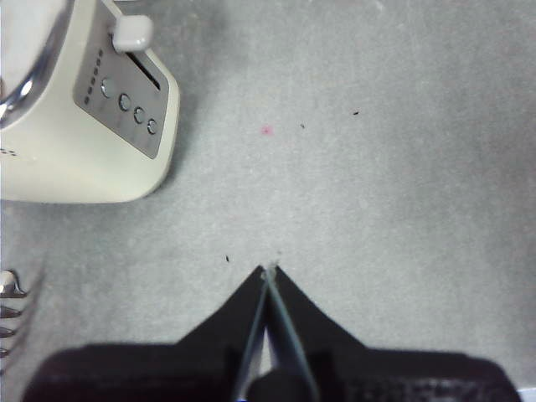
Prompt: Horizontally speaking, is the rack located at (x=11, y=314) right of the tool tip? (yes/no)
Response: no

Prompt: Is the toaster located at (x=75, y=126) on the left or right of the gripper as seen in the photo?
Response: left

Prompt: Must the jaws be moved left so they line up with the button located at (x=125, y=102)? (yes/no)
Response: yes

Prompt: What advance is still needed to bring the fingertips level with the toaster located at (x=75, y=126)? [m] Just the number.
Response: 0.142

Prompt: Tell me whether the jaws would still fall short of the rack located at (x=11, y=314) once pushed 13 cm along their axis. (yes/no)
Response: yes

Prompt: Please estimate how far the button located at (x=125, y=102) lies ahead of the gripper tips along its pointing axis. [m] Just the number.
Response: 0.188

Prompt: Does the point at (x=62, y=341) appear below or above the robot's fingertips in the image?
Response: below

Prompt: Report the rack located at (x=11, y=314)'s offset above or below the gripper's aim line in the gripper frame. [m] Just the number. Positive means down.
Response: 0.169

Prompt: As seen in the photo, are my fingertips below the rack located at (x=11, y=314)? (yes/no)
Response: no

